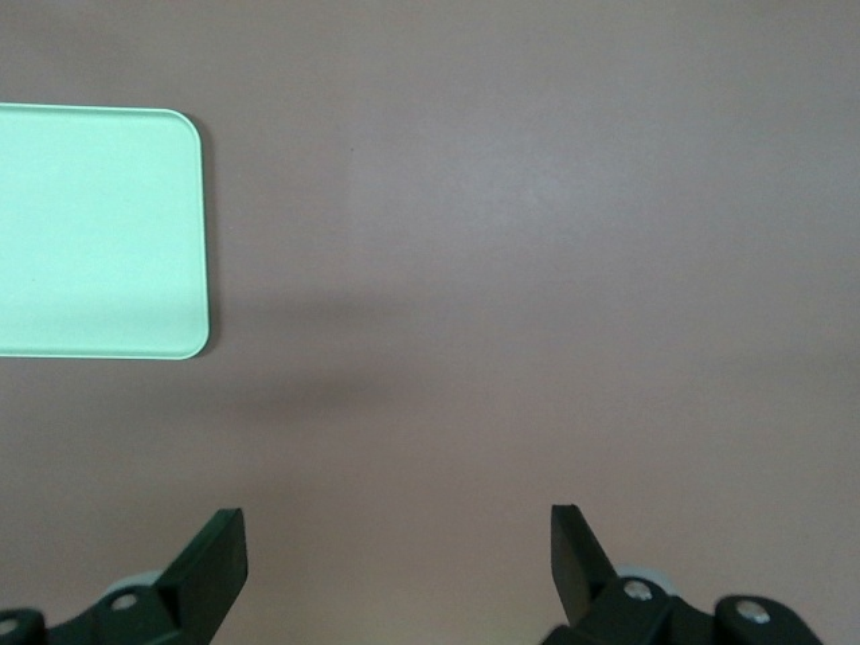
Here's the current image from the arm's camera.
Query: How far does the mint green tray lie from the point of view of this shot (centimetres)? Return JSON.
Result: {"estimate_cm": 56.2}
